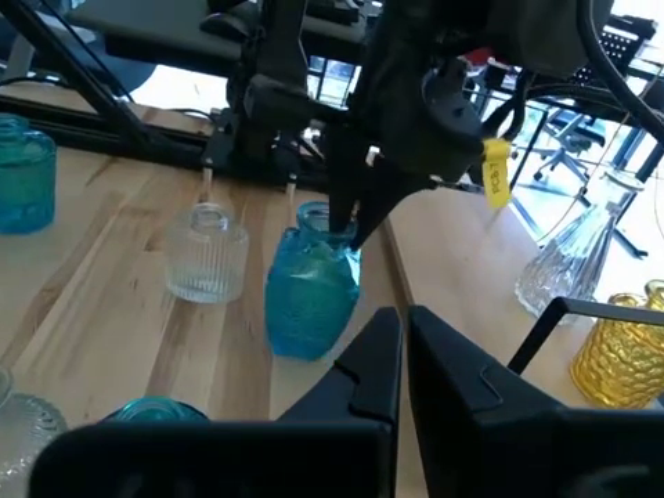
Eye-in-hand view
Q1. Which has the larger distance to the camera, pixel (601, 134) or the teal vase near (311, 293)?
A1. pixel (601, 134)

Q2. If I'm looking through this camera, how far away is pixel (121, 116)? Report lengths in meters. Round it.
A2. ~0.56 m

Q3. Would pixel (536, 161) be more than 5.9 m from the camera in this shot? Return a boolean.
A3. false

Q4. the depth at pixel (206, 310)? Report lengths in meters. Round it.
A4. ~0.40 m

